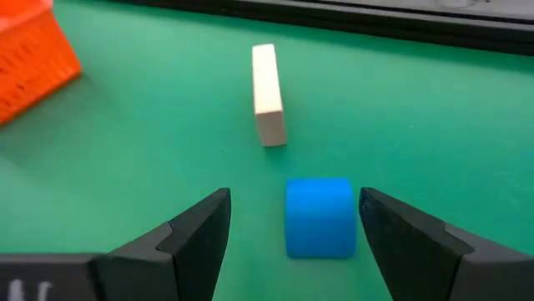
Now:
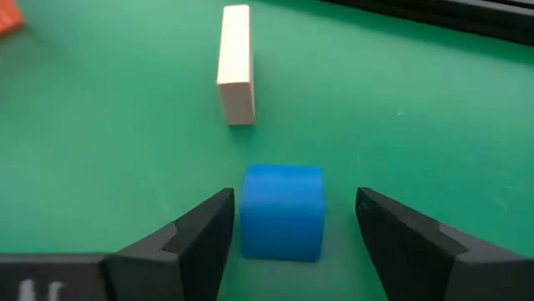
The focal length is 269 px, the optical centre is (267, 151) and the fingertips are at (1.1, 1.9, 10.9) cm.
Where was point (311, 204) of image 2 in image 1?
[341, 210]
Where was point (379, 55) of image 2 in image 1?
[391, 75]
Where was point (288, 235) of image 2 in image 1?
[326, 235]
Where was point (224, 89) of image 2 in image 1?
[261, 118]
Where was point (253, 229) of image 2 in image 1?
[293, 233]
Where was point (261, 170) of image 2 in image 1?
[297, 183]
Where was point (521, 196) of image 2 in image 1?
[528, 194]
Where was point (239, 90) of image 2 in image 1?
[272, 117]
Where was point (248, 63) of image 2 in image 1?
[279, 95]
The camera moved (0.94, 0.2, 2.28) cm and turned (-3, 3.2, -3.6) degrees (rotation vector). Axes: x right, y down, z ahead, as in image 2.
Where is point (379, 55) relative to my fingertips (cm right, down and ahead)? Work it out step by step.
In image 1: (391, 75)
Lens distortion: small
Corrected for the turn = (391, 75) rotated by (3, -3.2, 3.6) degrees = (380, 69)
Shift in y = 69 − 55 = 14 px
Pixels from centre = 69 − 151 = -82 px
Depth = (focal length × move down − pixels from centre × move ahead) / shift = (269 × 0.2 − (-82) × 2.28) / 14 = (53.8 − (-186.96)) / 14 = 240.76 / 14 = 17.2 cm
Right of the camera = (x − centre x) × depth / focal length = (379 − 267) × 17.2 / 269 = 7.2 cm
Down from the camera = (y − centre y) × depth / focal length = (55 − 151) × 17.2 / 269 = -6.1 cm
Offset = (right, down, depth) − fingertips = (7.2, -6.1, 17.2) − (1.1, 1.9, 10.9) = (6.1, -8.0, 6.3) cm
If I closed now, would that point be between the fingertips? no
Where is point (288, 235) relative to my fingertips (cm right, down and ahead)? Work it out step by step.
In image 1: (326, 235)
Lens distortion: small
Corrected for the turn = (326, 235) rotated by (3, -3.2, 3.6) degrees = (305, 222)
Shift in x = 305 − 288 = 17 px
Pixels from centre = 305 − 267 = 38 px
Depth = (focal length × move right − pixels from centre × move ahead) / shift = (269 × 0.94 − 38 × 2.28) / 17 = (252.86 − 86.64) / 17 = 166.22 / 17 = 9.8 cm
Right of the camera = (x − centre x) × depth / focal length = (288 − 267) × 9.8 / 269 = 0.8 cm
Down from the camera = (y − centre y) × depth / focal length = (235 − 151) × 9.8 / 269 = 3.1 cm
Offset = (right, down, depth) − fingertips = (0.8, 3.1, 9.8) − (1.1, 1.9, 10.9) = (-0.3, 1.2, -1.1) cm
If I closed now, would that point be between the fingertips? yes
